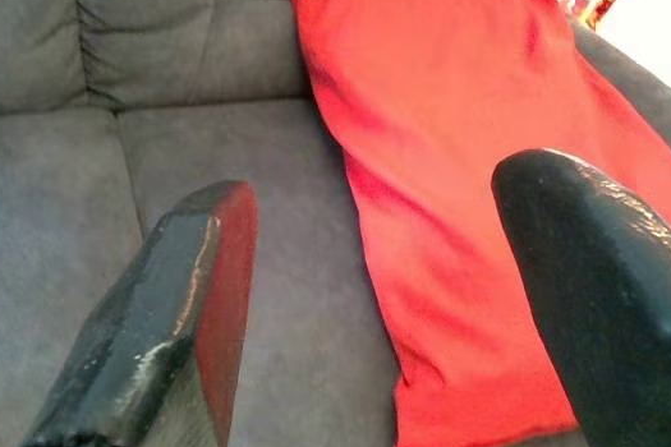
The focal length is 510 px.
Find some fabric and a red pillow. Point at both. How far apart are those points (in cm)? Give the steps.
Fabric: pixel (313, 418), depth ≈ 39.6 cm
Red pillow: pixel (446, 67), depth ≈ 53.5 cm
Offset in the image plane ≈ 33.8 cm
Depth offset = 53.5 - 39.6 = 13.9 cm
Total distance = √(offset in the image plane² + depth offset²) = √(33.8² + 13.9²) = 36.5 cm
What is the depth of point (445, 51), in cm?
54.9
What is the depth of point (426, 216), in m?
0.43
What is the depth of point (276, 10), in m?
0.62
